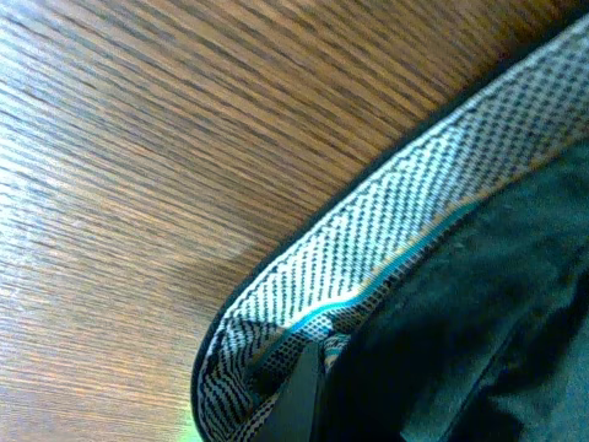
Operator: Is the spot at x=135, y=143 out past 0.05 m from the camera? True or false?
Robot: true
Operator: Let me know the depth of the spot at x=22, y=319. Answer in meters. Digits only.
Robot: 0.103
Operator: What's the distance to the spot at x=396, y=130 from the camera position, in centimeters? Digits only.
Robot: 7.0
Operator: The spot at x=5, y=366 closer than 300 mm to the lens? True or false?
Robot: true
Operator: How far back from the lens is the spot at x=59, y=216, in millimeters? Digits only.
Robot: 82
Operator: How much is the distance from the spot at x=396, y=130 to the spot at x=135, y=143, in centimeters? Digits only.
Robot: 4.5
